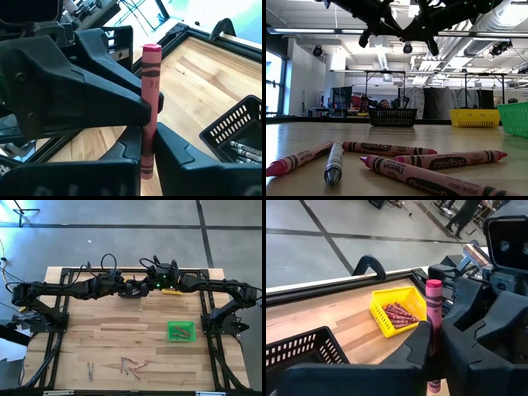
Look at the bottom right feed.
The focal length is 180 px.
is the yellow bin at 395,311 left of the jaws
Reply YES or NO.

YES

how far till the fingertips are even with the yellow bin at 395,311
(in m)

approx. 0.343 m

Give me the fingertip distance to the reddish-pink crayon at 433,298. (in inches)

approx. 1.0 in

